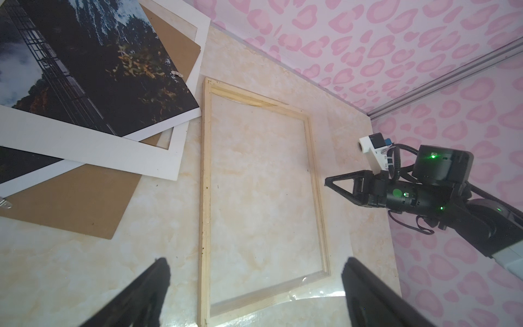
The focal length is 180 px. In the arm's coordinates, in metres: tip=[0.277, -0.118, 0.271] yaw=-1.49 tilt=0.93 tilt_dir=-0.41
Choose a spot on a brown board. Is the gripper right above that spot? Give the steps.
Brown board: at (71, 203)
Spot straight below the gripper: (168, 242)
Gap right in the image ≈ -0.131 m
Gap up in the image ≈ 0.051 m
Image right, in the arm's axes = (cos(yaw), sin(yaw)) = (cos(-1.49), sin(-1.49)) = (0.081, -0.997)
Image up, in the arm's axes = (-sin(yaw), cos(yaw)) = (0.997, 0.081)
Move = gap right × image right + gap up × image up = -0.131 × (0.081, -0.997) + 0.051 × (0.997, 0.081) = (0.040, 0.135) m
Goal = tip + move = (0.277, -0.118) + (0.040, 0.135) = (0.317, 0.017) m
Distance to move = √(0.040² + 0.135²) = 0.141 m
Lined up (within 0.02 m)? 0.141 ≥ 0.02, so no
